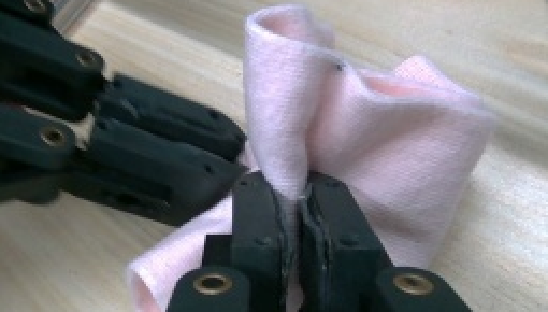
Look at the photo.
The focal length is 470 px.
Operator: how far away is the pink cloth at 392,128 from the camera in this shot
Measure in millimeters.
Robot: 85 mm
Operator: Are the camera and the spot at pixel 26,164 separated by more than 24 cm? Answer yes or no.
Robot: no
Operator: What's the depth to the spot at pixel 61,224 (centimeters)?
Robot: 15.5 cm
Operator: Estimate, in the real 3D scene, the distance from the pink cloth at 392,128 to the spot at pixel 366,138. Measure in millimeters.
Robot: 5 mm
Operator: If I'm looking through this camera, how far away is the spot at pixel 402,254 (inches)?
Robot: 3.9 in
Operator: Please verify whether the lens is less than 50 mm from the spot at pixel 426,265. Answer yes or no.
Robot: no
